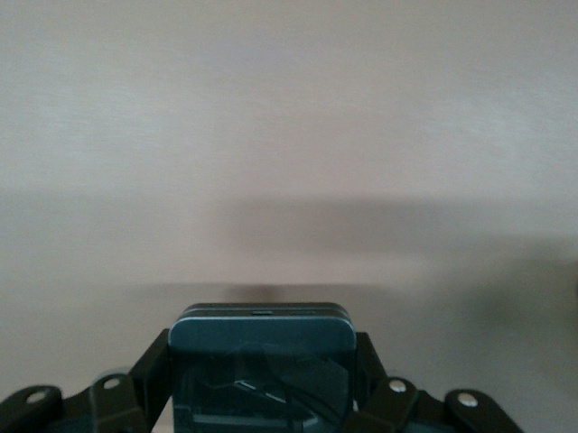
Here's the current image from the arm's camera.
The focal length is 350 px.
**Please tell me the depth of the black phone at pixel (262, 334) as seen from the camera. Give it in mm. Return JSON.**
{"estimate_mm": 146}

**Please tell me the depth of the spot at pixel (523, 108) as seen from the camera. Give it in mm. Return JSON.**
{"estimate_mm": 188}

**Please tell me the depth of the spot at pixel (392, 340) as seen from the camera. Give it in mm. Return JSON.**
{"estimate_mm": 202}

**Please tell me the depth of the spot at pixel (142, 290) as seen from the camera. Give it in mm. Return JSON.**
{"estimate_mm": 194}

**Please tell me the depth of the spot at pixel (160, 377) as seen from the camera. Give it in mm. Return JSON.**
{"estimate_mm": 131}

**Please tell me the depth of the spot at pixel (414, 281) as seen from the camera. Give it in mm. Return JSON.**
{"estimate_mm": 198}

**Estimate, in the real 3D scene, the distance from the black phone at pixel (262, 334) to the spot at pixel (414, 281). Give it in mm. Return JSON.**
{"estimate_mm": 98}

**How far away does the spot at pixel (395, 369) sit from the point where this was shot in mm? Return JSON.**
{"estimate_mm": 204}

